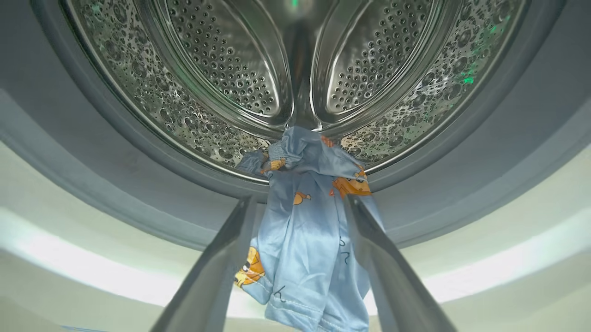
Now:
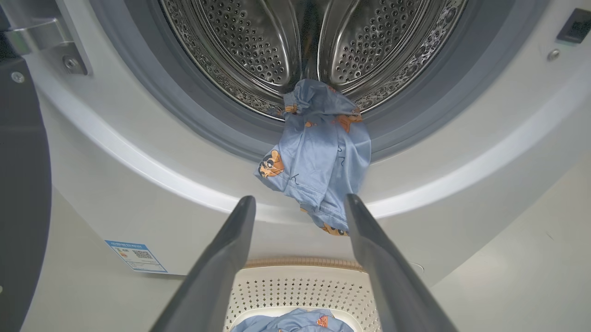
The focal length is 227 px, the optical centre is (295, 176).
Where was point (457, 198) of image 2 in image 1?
[501, 292]
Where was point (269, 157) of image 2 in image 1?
[245, 259]
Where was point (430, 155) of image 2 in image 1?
[469, 245]
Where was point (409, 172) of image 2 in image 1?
[438, 261]
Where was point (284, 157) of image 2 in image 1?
[265, 258]
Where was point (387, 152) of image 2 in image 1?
[410, 245]
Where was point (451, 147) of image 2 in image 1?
[500, 235]
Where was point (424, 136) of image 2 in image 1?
[465, 229]
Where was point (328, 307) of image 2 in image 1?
out of view
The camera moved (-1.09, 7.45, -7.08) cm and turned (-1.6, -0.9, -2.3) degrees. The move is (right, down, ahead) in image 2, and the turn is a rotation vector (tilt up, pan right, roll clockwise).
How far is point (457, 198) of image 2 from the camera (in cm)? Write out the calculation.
Same point in image 1: (501, 292)
Lens distortion: too large to triangulate
Depth by eye ≈ 25.4 cm
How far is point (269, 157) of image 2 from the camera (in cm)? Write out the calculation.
Same point in image 1: (245, 259)
Lens distortion: small
With the camera's turn undone = (245, 259) rotated by (1.6, 0.9, 2.3) degrees = (246, 250)
Parallax in y = 250 − 157 = 93 px
Pixels from centre = 250 − 176 = 74 px
Depth = (focal length × move down − pixels from centre × move ahead) ÷ parallax = (227 × 7.45 − 74 × (-7.08)) ÷ 93 = (1691.15 − (-523.92)) ÷ 93 = 2215.07 ÷ 93 = 23.8 cm
